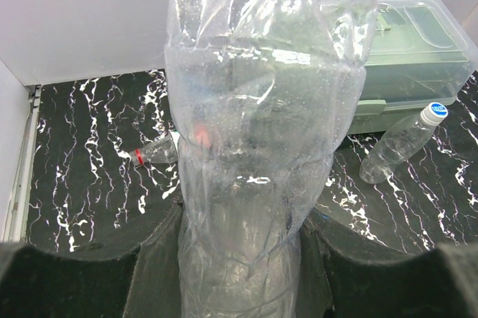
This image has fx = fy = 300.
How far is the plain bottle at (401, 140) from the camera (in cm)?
50.6
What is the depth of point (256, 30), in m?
0.071
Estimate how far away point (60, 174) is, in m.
0.586
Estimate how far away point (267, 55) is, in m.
0.072
